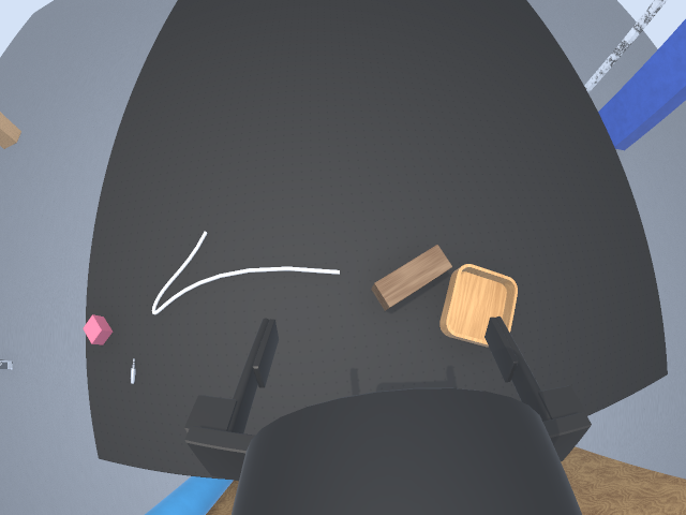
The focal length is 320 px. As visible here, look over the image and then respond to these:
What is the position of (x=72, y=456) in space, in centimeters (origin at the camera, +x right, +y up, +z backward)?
(-139.6, -98.5, -99.0)

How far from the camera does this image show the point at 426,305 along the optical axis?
405 millimetres

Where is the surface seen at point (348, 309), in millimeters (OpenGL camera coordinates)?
(7, -66, -403)

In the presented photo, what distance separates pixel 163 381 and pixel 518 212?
57.6 cm

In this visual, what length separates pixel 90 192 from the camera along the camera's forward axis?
53.23 inches

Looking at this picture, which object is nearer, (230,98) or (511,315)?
(511,315)

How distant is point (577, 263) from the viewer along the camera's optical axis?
16.61 inches

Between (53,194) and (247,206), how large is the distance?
1.882 m

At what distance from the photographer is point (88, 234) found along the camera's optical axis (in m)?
1.290

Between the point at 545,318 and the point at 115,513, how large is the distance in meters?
1.908

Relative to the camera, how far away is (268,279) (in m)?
0.412

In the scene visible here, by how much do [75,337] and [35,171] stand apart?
1.244m

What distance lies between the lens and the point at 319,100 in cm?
49.1

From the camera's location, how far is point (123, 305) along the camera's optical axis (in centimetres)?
39.8

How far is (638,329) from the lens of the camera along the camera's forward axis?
0.390 metres

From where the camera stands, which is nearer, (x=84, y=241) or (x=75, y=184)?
(x=84, y=241)

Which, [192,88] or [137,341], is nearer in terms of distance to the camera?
[137,341]

